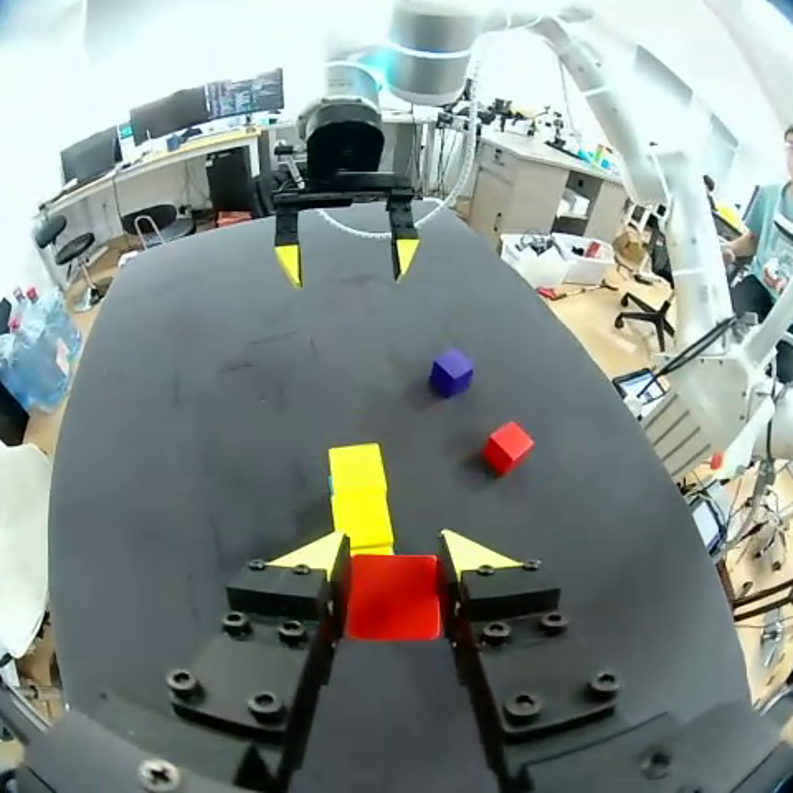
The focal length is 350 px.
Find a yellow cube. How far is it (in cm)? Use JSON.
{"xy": [356, 466], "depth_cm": 20.0}
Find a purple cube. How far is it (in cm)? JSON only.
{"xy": [451, 370], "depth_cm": 33.1}
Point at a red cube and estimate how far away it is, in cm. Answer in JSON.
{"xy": [506, 446], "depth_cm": 28.5}
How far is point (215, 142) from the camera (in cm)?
147.1
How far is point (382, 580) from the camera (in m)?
0.11
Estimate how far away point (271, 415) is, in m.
0.32
